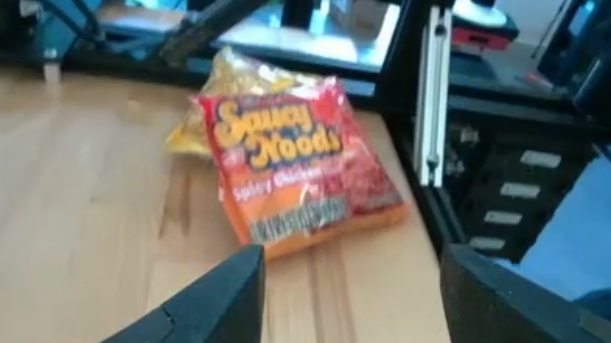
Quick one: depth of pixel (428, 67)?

0.432 m

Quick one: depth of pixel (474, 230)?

0.595 m

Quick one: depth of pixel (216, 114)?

0.319 m

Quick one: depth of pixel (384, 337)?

0.291 m

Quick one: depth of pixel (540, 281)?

1.602 m

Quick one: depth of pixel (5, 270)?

0.273 m

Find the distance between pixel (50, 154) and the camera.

0.355 m

